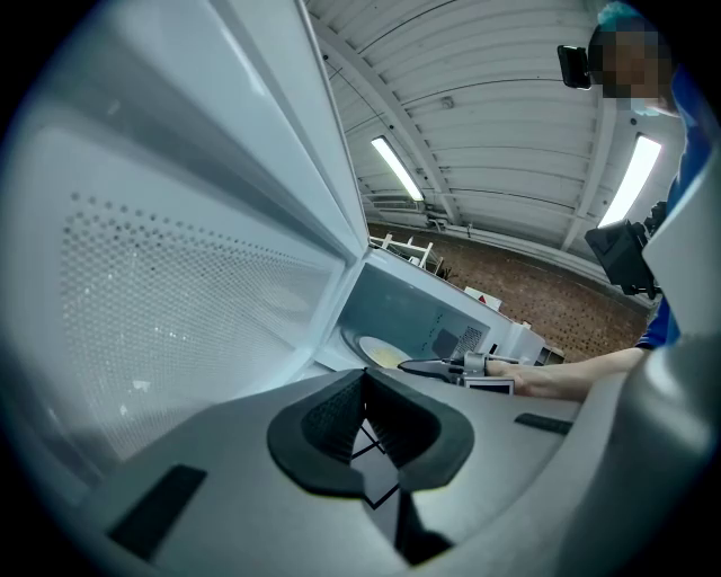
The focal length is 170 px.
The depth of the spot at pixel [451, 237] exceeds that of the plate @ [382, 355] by 2.81 m.
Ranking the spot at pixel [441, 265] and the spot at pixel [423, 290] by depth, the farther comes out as the spot at pixel [441, 265].
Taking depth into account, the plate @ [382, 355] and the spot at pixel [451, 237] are 3.53 m apart.
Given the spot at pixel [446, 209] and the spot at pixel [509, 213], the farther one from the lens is the spot at pixel [446, 209].
